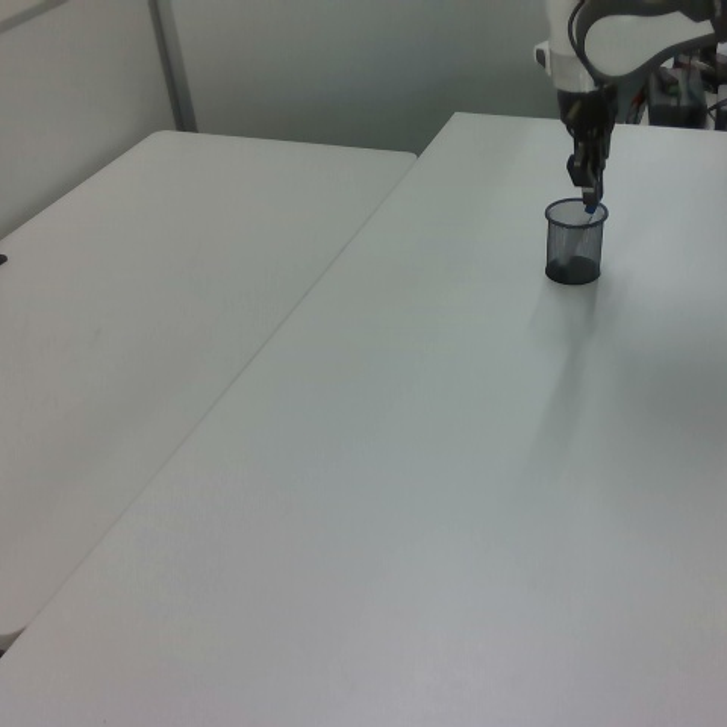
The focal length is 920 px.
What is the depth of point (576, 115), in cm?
116.5
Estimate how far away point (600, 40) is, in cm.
97.6
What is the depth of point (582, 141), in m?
1.186
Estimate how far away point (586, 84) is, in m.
1.124
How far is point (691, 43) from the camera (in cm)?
94.7
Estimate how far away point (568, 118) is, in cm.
117.5
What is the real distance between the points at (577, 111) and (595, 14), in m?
0.193
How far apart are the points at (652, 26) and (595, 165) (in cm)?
28.3
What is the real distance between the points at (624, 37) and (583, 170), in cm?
23.8
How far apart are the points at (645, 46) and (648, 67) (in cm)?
2.7
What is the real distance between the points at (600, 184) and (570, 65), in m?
0.207
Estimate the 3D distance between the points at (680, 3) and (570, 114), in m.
0.254
